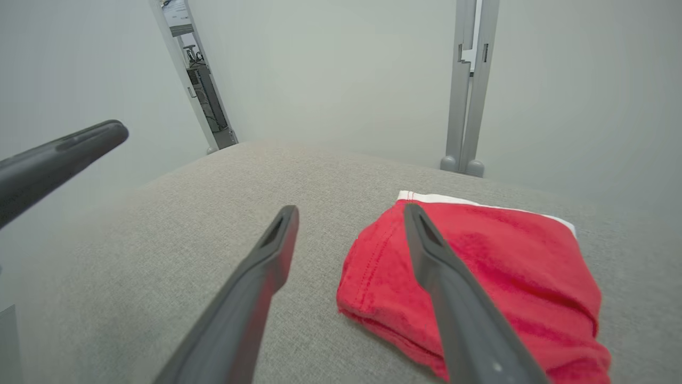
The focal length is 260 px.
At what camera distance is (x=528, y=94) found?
53.4 cm

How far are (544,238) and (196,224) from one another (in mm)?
384

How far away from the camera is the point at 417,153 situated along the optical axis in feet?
2.495

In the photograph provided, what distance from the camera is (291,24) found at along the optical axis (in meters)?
0.790

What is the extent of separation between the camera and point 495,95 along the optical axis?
0.571 meters

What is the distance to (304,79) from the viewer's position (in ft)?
2.850

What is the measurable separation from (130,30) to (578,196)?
4.119 ft

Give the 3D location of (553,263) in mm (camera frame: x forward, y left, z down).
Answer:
(179, -148, 50)

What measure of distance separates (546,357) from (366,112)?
0.736 m

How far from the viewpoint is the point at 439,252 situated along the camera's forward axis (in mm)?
86

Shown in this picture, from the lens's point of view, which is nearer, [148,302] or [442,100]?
[148,302]

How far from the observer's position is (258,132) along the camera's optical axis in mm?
1178

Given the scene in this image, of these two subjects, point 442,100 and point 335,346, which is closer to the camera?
point 335,346

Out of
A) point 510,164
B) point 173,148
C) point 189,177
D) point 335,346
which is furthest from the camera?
point 173,148

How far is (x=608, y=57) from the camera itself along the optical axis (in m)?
0.433

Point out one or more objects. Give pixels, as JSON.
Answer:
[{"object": "garment", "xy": [479, 272]}]

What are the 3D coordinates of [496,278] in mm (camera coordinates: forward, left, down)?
(182, -109, 61)

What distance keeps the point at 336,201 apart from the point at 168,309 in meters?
0.215
